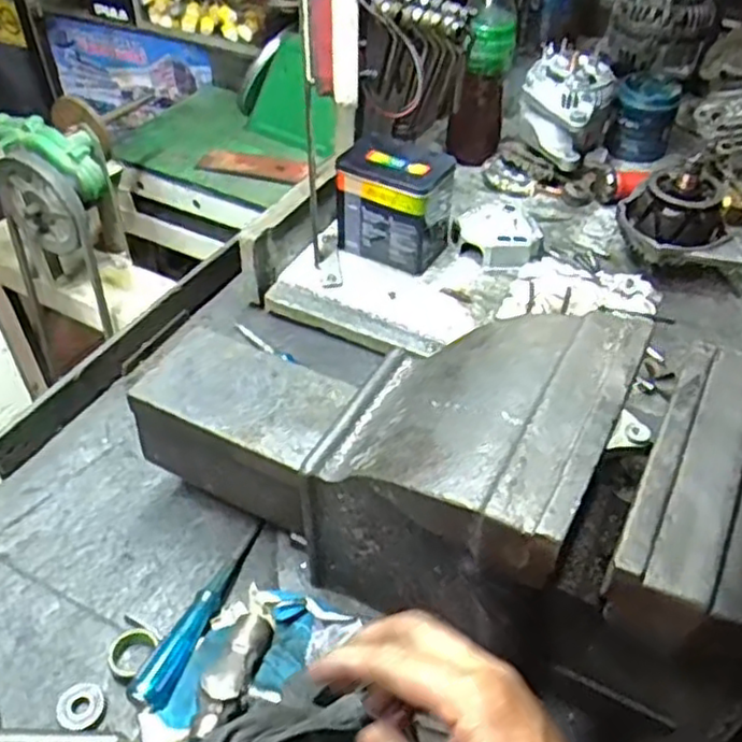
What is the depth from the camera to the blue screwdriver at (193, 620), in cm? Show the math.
Edge pixels: (261, 524), (138, 707)
Actual size across the line of sight ≈ 18.5 cm
Size in pixels = √((261 − 138)² + (707 − 524)²) = 220 px
Focal length ≈ 750 px
Depth = focal length × actual size ÷ size in pixels = 750 × 18.5 ÷ 220 = 63.1 cm
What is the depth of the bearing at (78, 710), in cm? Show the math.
Edge pixels: (56, 706), (106, 706)
Actual size across the line of sight ≈ 3.9 cm
Size in pixels = 106 − 56 = 50 px
Depth = focal length × actual size ÷ size in pixels = 750 × 3.9 ÷ 50 = 58.5 cm
